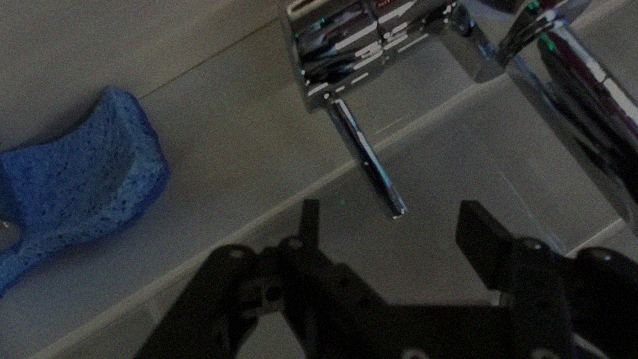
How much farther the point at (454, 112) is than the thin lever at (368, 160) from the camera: 0.05m.
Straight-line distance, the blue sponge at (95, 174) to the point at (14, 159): 0.05m.
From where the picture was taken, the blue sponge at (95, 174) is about 0.18m away.
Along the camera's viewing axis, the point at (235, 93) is 0.22m out.
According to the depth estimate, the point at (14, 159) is 0.19m from the camera.
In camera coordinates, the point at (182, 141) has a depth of 0.21m.
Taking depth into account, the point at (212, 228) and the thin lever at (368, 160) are 0.10m apart.
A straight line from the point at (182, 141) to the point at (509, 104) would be 0.19m long.
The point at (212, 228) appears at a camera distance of 0.20m.
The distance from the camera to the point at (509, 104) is 0.21m.
